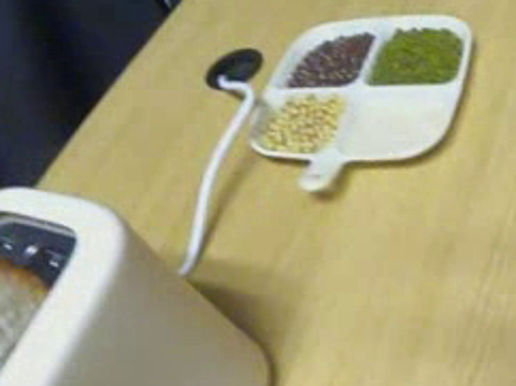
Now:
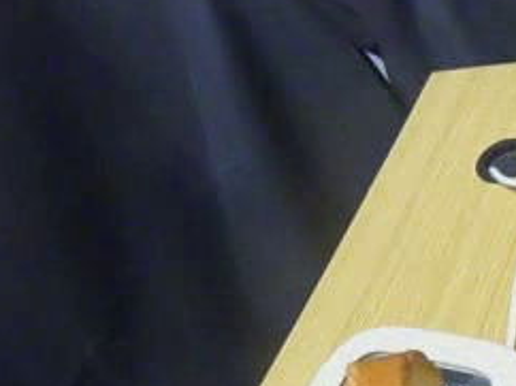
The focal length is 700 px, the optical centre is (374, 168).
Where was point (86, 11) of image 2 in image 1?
out of view
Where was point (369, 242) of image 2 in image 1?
[89, 147]
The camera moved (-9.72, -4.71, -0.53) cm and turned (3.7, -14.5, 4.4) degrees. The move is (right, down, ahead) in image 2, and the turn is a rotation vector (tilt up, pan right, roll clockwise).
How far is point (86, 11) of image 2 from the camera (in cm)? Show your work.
Same point in image 1: out of view, so can't triangulate
Estimated depth ≈ 85.2 cm
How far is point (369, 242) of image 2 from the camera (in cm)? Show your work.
Same point in image 1: (89, 147)
Lens distortion: too large to triangulate
Estimated depth ≈ 66.3 cm
